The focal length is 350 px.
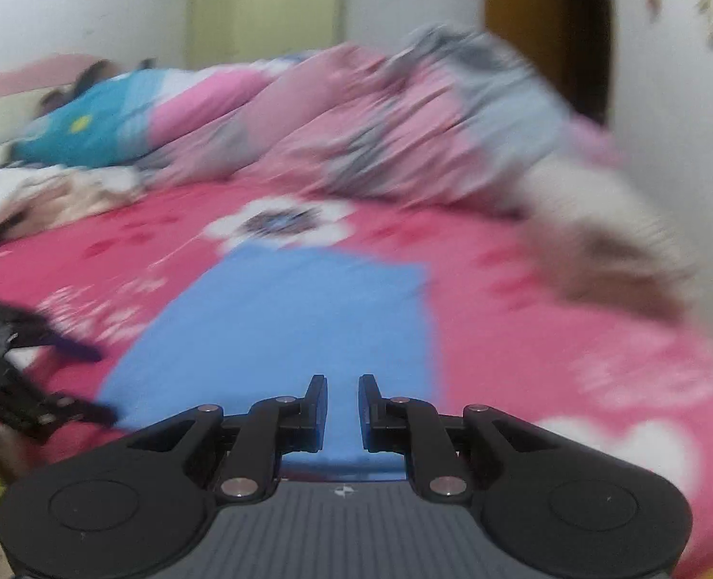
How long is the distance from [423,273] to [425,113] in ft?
1.393

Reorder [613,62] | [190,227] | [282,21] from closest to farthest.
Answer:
[190,227] → [613,62] → [282,21]

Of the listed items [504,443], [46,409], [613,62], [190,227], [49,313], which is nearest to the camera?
[504,443]

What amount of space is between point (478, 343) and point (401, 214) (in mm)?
372

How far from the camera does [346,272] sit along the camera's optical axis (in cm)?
39.7

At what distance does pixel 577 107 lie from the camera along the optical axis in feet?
5.847

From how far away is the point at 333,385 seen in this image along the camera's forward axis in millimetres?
251

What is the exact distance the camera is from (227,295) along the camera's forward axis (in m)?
0.345

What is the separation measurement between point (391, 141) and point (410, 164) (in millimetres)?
61

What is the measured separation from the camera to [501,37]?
5.851 feet

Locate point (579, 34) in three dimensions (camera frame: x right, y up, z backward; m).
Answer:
(1.475, 1.686, -1.586)

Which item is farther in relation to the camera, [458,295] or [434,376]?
[458,295]

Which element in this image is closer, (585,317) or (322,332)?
(322,332)

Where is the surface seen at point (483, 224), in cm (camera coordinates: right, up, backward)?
(23.5, 12.1, -63.3)

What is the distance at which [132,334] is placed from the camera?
0.300m

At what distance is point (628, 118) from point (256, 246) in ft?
5.954

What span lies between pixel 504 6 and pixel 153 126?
2276 millimetres

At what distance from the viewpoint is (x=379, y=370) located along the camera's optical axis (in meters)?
0.269

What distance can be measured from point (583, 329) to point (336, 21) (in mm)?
2486

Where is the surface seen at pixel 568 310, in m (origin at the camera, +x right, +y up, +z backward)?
(0.259, -0.024, -0.386)

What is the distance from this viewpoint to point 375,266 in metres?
0.410

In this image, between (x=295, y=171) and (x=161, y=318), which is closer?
(x=161, y=318)

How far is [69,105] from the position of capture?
0.667 meters
